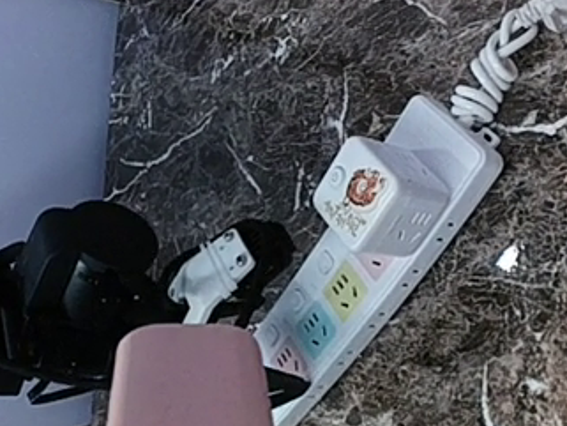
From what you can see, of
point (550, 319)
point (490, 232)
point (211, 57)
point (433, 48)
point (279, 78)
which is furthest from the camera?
point (211, 57)

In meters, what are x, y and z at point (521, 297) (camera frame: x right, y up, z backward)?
(0.154, -0.054, -0.367)

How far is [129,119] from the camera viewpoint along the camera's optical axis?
0.825 m

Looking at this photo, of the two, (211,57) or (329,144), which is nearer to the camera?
(329,144)

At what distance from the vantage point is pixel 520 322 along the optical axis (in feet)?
1.198

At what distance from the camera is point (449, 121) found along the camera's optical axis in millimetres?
389

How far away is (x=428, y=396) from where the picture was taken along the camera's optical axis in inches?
16.11

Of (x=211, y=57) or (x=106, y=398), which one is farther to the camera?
(x=106, y=398)

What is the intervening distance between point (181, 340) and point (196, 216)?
0.566 m

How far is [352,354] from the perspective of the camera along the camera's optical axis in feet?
1.486

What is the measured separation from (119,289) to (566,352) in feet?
0.880

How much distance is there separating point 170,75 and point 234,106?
0.528ft

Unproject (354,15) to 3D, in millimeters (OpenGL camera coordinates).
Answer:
(65, 171, -509)

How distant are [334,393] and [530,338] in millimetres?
178

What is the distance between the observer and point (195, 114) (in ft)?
2.261

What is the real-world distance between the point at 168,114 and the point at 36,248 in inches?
17.27

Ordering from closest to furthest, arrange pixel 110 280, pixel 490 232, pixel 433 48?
1. pixel 110 280
2. pixel 490 232
3. pixel 433 48

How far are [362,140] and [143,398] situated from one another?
0.986 feet

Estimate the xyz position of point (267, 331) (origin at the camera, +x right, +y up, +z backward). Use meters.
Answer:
(-0.012, -0.099, -0.501)

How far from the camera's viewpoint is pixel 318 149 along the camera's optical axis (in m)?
0.525

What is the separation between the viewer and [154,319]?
1.269 feet

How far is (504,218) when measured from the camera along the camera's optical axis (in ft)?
1.258

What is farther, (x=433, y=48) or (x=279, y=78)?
(x=279, y=78)
